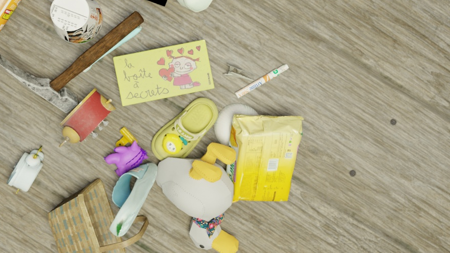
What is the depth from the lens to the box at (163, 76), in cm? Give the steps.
Edge pixels: (117, 81), (209, 64)
Physical span parallel to the image plane ≈ 22.4 cm
Span in pixels = √((209 − 117)² + (81 − 64)²) = 94 px
Focal length ≈ 470 px
Depth = focal length × physical span ÷ span in pixels = 470 × 22.4 ÷ 94 = 112.0 cm
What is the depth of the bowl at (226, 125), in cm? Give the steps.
Edge pixels: (252, 108), (218, 141)
Physical span parallel to the image plane ≈ 11.4 cm
Span in pixels = √((252 − 218)² + (141 − 108)²) = 47 px
Depth = focal length × physical span ÷ span in pixels = 470 × 11.4 ÷ 47 = 114.0 cm
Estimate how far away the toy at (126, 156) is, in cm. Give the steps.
Edge pixels: (118, 175), (145, 151)
Physical span parallel to the image plane ≈ 8.8 cm
Span in pixels = √((145 − 118)² + (175 − 151)²) = 36 px
Depth = focal length × physical span ÷ span in pixels = 470 × 8.8 ÷ 36 = 114.9 cm
